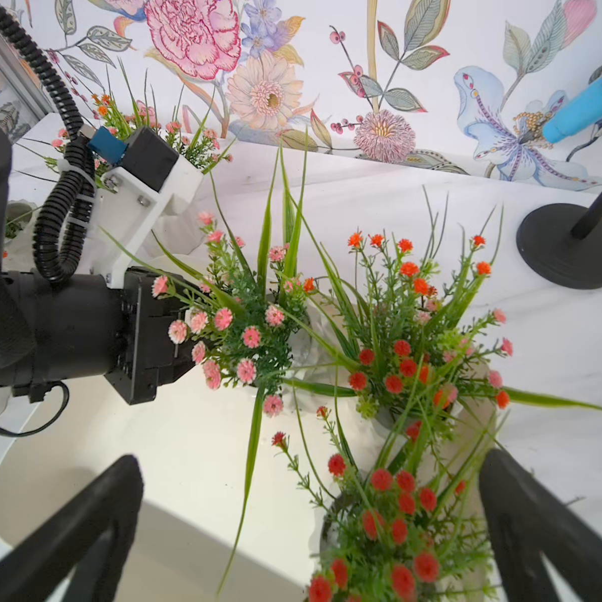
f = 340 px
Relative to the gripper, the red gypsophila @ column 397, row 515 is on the right.
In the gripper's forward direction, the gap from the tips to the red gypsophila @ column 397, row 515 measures 36 mm.
